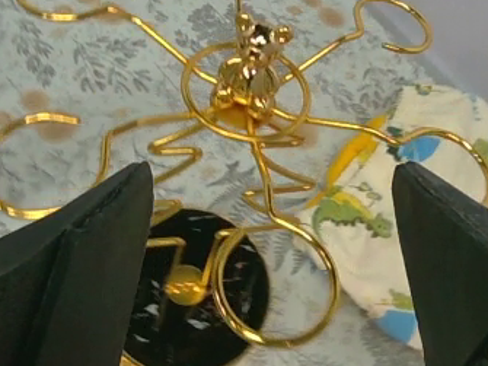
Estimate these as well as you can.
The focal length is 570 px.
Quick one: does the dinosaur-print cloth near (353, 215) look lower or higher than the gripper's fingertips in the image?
Lower.
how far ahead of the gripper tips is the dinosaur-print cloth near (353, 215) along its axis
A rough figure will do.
Around 18 cm.
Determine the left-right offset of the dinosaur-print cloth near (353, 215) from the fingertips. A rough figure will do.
Right 7 cm.
